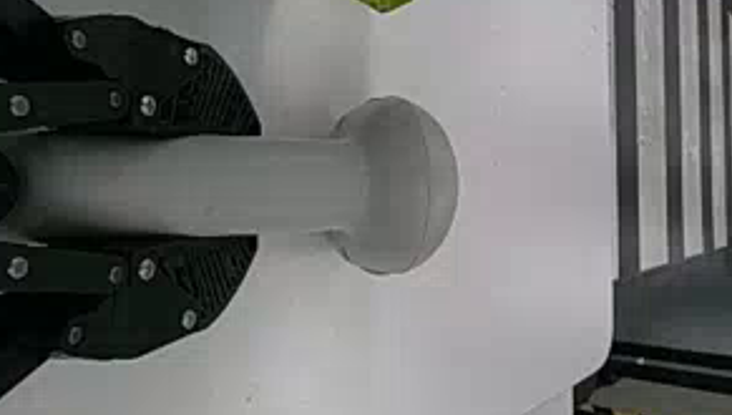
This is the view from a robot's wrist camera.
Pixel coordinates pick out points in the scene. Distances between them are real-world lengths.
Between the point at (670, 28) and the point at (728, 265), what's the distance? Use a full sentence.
In the real scene, the point at (670, 28) and the point at (728, 265) are separated by 7.9 feet, point to point.

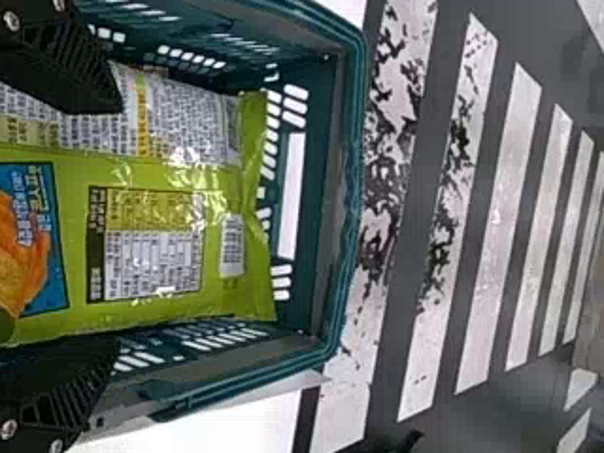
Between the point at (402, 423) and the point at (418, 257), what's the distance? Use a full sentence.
In the real scene, the point at (402, 423) and the point at (418, 257) are separated by 3.2 feet, point to point.

